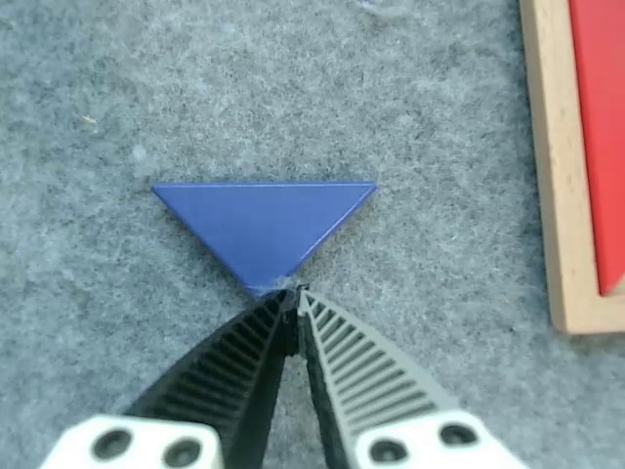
What's the distance from my viewpoint to the tray near [557, 166]? Roughly is fine. Say it as you would aloud. Twelve centimetres
what depth is the blue triangle near [265, 225] at
Roughly is fine. Say it as you would aloud. Twelve centimetres
Checking: how far is the surface at [154, 297] from my camera right now? Roughly is fine. Say it as you would aloud. Thirteen centimetres
Looking at this photo, what's the depth of the surface at [427, 299]? Roughly is fine. Say it as you would aloud. Twelve centimetres
Any idea how far the tray near [557, 166] is from the blue triangle near [265, 225]? Roughly is fine. Say it as you would aloud. Eight centimetres
The surface at [170, 169] — depth? Roughly is fine. Say it as you would aloud. Thirteen centimetres
What distance is the surface at [308, 92] from the camera at? Roughly is fine. Say it as you would aloud. Thirteen centimetres
